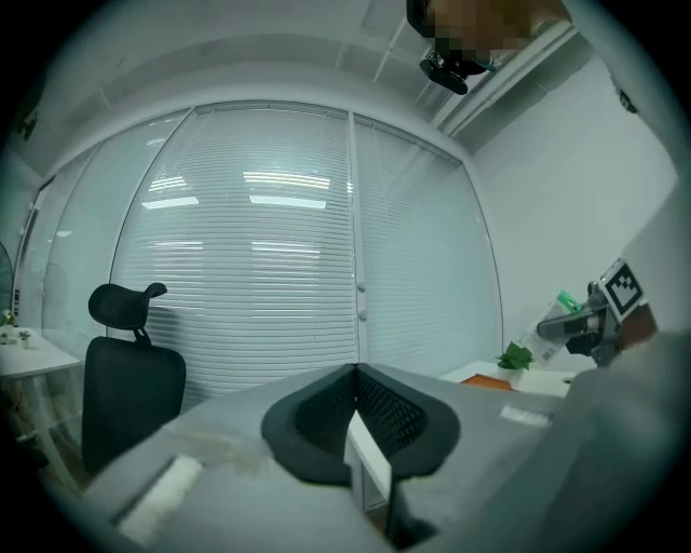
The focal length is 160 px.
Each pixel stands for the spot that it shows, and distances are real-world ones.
distance from the point at (269, 216) to the point at (211, 328) is roughly 17.5 inches
The distance between the lens and the point at (211, 328) is 17.1 inches.
The estimated depth of the point at (325, 350) from the camera is 21.0 inches.
The point at (373, 259) has a depth from the camera of 25.3 inches.
In this image, the depth of the point at (446, 264) is roughly 30.2 inches.
Of the point at (464, 231) and the point at (269, 216), the lower depth value goes to the point at (269, 216).
The range from the camera to the point at (415, 302) is 26.4 inches.
